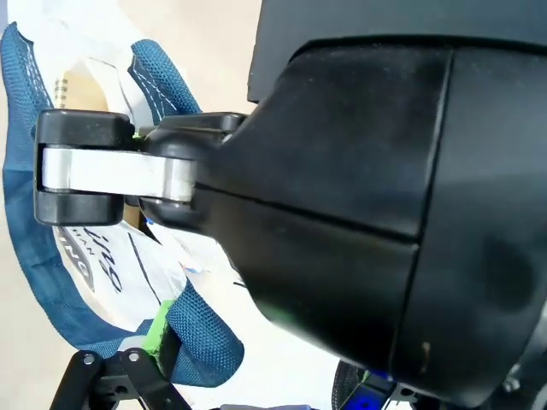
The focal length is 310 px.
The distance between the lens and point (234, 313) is four hundred forty-seven millimetres.
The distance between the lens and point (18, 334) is two hundred seventy-nine millimetres.
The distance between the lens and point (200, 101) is three hundred seventy-four millimetres.
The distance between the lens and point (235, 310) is four hundred forty-seven millimetres.
